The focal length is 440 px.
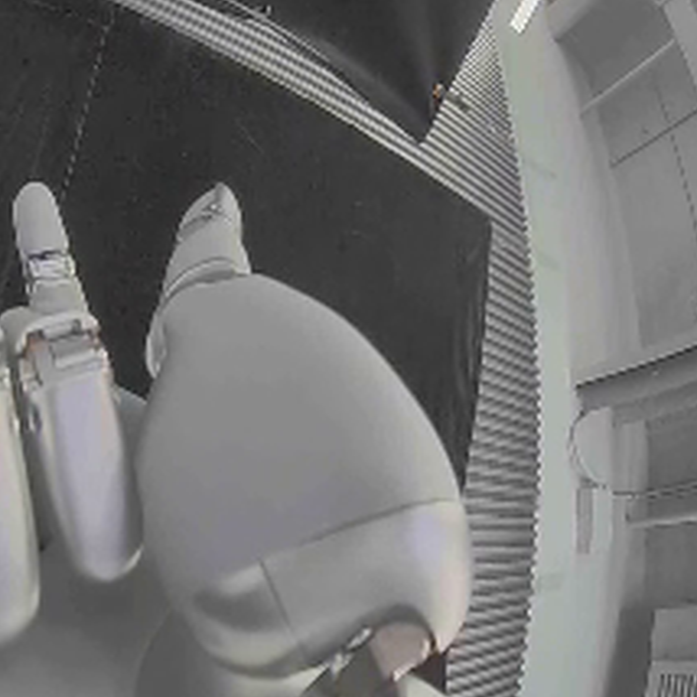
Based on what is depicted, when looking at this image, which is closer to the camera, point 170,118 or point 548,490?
point 170,118

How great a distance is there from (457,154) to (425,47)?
1.087 feet

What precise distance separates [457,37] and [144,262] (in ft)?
3.00

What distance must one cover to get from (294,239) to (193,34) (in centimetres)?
45.1

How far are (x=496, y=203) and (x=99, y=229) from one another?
3.960 ft

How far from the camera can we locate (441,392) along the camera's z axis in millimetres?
1101

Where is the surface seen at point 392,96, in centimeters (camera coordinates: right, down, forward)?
(14.9, -54.3, 116.2)

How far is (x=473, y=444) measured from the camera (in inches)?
45.36

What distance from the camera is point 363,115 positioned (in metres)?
1.11

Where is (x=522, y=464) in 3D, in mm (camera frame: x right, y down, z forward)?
(511, 269, 1275)

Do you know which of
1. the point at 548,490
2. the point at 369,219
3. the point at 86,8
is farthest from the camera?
the point at 548,490

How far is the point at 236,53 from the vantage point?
0.90 meters

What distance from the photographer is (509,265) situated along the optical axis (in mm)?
1384

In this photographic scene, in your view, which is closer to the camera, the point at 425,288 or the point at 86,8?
the point at 86,8

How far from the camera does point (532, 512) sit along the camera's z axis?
128.2 centimetres

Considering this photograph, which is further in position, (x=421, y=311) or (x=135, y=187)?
(x=421, y=311)

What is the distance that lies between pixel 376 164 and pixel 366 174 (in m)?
0.04

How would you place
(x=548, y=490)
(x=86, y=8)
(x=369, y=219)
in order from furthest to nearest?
(x=548, y=490), (x=369, y=219), (x=86, y=8)

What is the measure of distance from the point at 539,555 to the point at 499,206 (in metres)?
0.85

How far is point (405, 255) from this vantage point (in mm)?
1085

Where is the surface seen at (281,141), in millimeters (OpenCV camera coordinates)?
(-135, -363, 923)

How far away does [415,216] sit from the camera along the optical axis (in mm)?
1123

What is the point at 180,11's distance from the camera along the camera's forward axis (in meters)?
0.83
